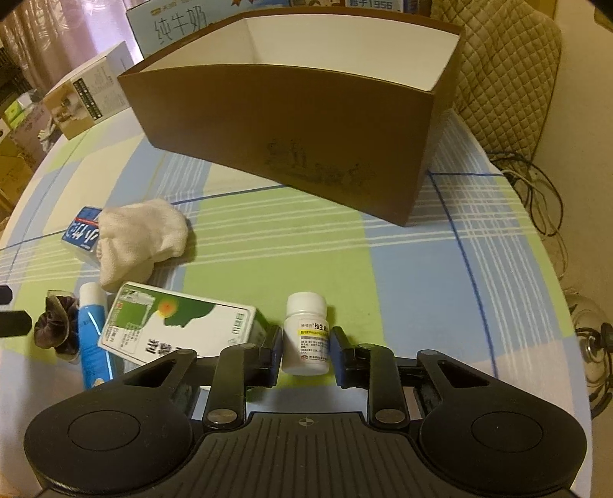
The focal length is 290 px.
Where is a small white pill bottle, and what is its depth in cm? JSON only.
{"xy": [307, 332], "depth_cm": 13.7}
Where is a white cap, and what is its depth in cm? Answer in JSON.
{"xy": [301, 301], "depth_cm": 14.7}
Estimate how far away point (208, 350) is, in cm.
15.3
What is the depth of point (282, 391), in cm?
16.6
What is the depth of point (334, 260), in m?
0.21
